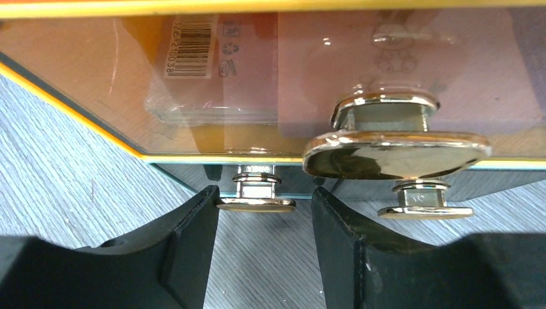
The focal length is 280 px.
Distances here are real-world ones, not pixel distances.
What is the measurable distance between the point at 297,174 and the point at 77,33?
91 mm

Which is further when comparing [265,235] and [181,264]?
[265,235]

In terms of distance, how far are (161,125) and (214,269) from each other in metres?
0.114

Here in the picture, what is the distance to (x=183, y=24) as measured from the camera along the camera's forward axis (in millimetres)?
45

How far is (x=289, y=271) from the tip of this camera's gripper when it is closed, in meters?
0.052

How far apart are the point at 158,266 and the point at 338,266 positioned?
0.056 meters

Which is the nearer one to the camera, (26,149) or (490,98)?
(490,98)

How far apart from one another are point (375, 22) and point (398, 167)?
43 mm

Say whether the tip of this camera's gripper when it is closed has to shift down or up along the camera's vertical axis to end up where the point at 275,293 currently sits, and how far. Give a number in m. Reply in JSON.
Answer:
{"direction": "down", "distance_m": 0.060}

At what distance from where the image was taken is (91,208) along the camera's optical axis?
18.3 centimetres

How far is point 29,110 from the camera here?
0.695 ft

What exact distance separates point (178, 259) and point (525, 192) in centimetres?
20.4

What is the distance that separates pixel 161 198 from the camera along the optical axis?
7.19 inches

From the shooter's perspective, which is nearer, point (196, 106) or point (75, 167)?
point (196, 106)

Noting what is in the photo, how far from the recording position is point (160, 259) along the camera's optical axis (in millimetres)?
68

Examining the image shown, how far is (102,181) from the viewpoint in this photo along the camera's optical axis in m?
0.189

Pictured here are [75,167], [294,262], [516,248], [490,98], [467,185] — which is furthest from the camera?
[75,167]

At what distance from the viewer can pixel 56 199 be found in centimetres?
18.7

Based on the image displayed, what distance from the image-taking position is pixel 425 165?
0.071m

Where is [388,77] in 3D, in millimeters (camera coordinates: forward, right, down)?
(57, 24, -16)

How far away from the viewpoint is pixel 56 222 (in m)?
0.182

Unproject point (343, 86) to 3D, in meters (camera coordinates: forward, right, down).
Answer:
(0.061, 0.016, -0.016)

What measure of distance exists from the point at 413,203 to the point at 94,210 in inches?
7.45

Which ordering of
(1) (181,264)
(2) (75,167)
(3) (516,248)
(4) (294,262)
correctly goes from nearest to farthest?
(3) (516,248) < (1) (181,264) < (4) (294,262) < (2) (75,167)

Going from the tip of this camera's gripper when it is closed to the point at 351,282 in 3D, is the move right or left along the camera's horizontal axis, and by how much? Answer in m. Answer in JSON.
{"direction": "right", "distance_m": 0.026}

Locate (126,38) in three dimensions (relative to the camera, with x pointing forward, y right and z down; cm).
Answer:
(4.8, -2.5, -2.1)

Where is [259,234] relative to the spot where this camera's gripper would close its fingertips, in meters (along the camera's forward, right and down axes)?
(0.022, -0.003, 0.029)
